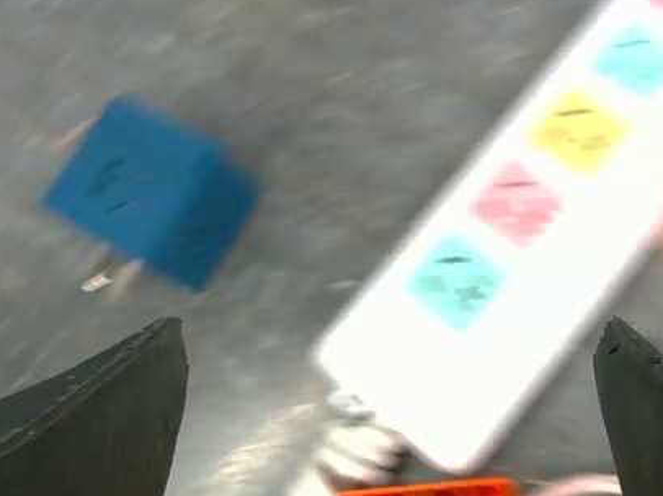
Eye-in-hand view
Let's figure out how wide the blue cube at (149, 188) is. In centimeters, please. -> 7.7 centimetres
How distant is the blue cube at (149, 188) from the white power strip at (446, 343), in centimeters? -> 13.4 centimetres
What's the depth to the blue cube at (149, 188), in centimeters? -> 28.4 centimetres
